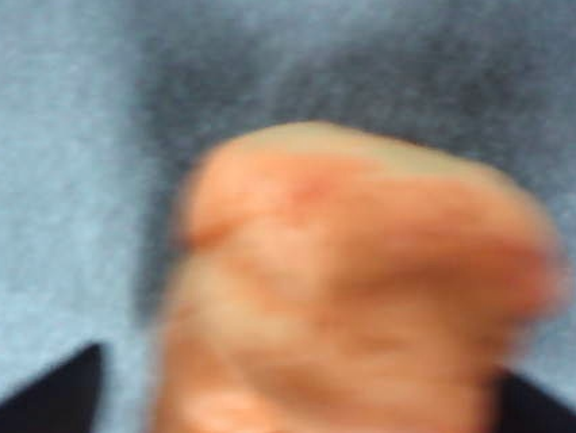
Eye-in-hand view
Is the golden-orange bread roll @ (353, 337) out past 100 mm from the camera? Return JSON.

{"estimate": false}

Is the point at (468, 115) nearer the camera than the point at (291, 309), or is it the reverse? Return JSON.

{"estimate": "point at (291, 309)"}

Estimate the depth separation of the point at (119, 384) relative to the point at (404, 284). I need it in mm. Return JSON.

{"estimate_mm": 57}

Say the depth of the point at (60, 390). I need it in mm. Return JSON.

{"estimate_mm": 98}

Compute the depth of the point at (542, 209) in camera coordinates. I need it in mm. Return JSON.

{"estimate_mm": 115}

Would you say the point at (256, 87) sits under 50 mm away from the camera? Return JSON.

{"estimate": false}

